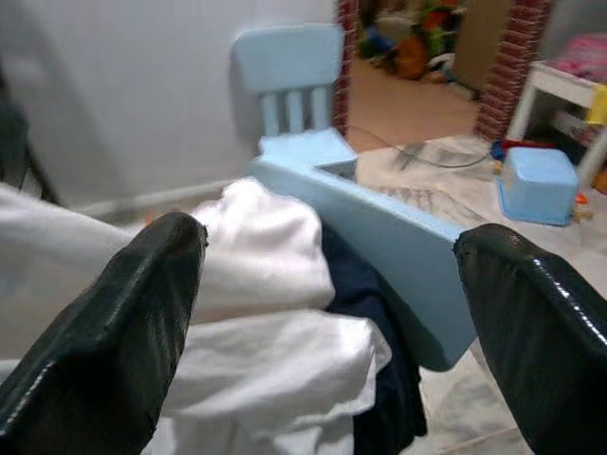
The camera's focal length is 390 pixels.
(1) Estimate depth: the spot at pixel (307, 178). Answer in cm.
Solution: From the viewpoint of this photo, the spot at pixel (307, 178) is 47 cm away.
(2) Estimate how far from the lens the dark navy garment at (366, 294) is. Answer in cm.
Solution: The dark navy garment at (366, 294) sits 40 cm from the camera.
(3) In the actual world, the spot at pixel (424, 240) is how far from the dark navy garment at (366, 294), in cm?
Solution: A string stretched from the spot at pixel (424, 240) to the dark navy garment at (366, 294) would measure 8 cm.
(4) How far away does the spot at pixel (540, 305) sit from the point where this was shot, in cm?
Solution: The spot at pixel (540, 305) has a depth from the camera of 7 cm.
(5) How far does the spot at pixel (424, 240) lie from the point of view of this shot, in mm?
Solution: From the lens, the spot at pixel (424, 240) is about 402 mm away.
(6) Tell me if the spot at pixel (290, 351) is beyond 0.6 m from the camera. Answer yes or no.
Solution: no
